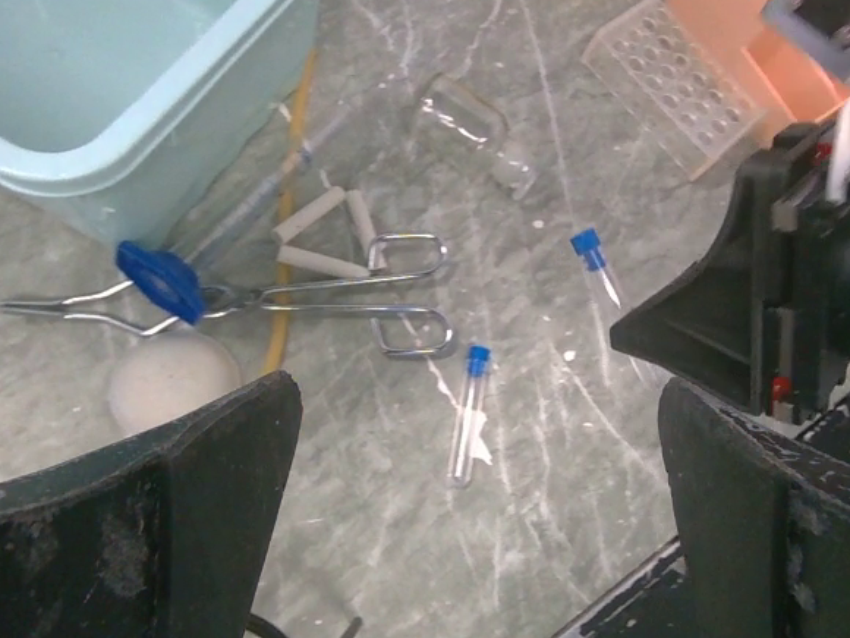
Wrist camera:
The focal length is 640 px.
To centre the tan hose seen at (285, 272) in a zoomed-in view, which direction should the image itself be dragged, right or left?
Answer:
right
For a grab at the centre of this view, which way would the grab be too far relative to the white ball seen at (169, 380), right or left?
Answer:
right
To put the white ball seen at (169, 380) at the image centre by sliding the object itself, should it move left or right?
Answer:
right
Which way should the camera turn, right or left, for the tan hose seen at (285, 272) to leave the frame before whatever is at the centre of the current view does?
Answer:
right
